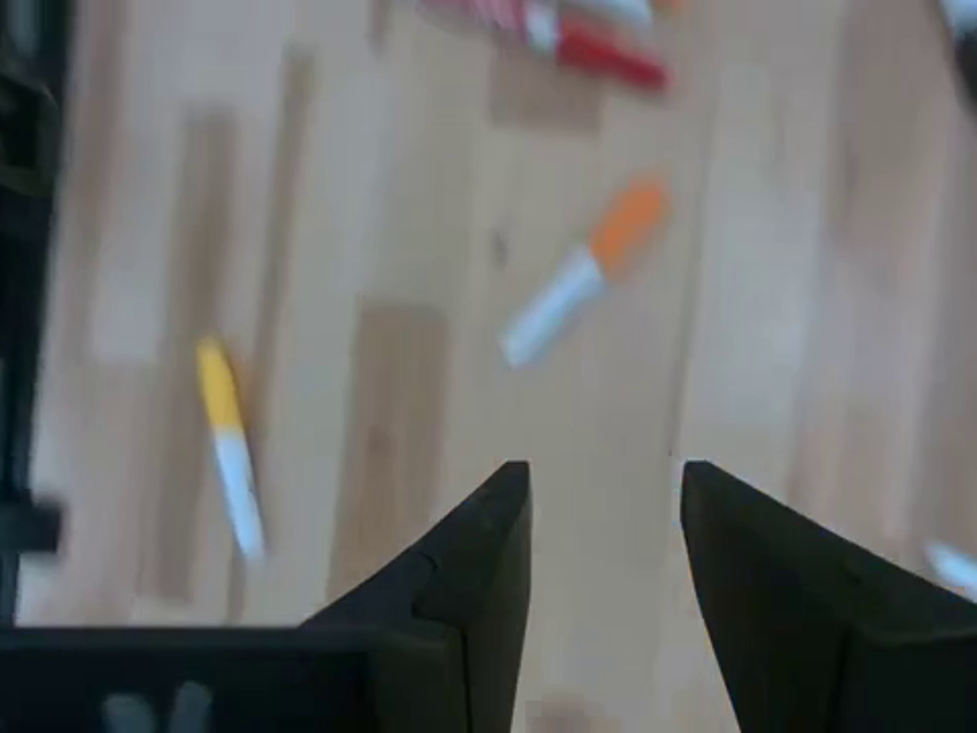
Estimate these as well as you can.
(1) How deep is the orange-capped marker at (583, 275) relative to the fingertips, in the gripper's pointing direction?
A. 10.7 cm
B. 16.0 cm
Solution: B
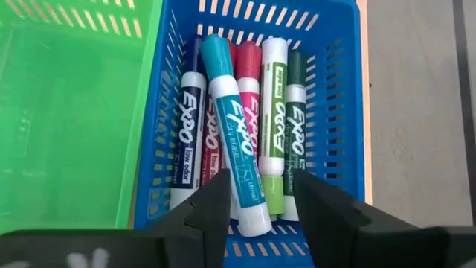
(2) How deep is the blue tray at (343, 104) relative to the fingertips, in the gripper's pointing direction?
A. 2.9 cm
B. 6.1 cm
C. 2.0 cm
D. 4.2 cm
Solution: D
